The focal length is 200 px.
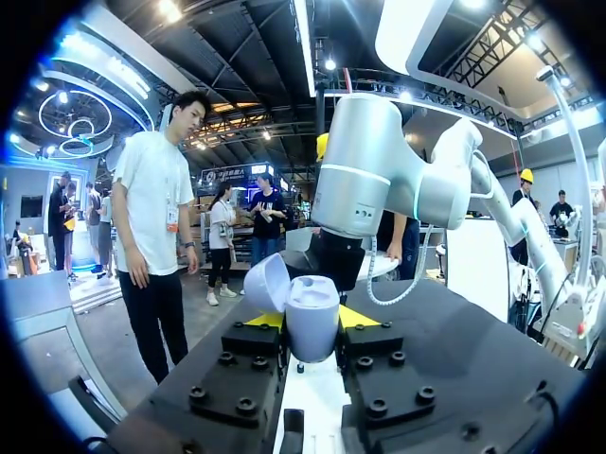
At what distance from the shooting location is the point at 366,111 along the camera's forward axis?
0.205 m

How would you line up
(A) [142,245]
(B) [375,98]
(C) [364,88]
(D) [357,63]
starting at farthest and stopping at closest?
(C) [364,88]
(D) [357,63]
(A) [142,245]
(B) [375,98]

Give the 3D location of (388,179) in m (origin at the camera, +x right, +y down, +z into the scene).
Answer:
(0.095, -0.064, 0.228)

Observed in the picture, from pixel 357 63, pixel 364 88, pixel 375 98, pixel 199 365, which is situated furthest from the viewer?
pixel 364 88

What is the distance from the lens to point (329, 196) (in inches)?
9.37

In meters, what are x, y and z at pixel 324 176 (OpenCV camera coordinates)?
(0.016, -0.069, 0.245)

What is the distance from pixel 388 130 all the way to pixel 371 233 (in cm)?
13.3

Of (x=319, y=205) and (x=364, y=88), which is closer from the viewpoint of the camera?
(x=319, y=205)

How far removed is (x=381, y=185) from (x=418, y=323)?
33.7 cm

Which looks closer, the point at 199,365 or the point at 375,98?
the point at 375,98

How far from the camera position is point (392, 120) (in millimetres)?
207

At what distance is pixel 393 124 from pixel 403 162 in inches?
1.98

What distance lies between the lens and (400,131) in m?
0.214

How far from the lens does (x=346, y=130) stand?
0.721 feet

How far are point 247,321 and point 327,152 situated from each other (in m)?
0.393

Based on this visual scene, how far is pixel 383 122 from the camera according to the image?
206 millimetres

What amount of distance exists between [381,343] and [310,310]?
0.033 meters

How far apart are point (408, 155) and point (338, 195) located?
10.7cm

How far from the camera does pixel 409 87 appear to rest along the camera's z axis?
8.607 feet

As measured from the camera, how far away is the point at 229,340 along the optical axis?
68 mm

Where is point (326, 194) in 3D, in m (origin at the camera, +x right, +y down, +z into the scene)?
(0.017, -0.045, 0.241)

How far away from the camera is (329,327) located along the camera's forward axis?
0.084 metres

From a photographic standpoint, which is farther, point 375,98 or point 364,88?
point 364,88
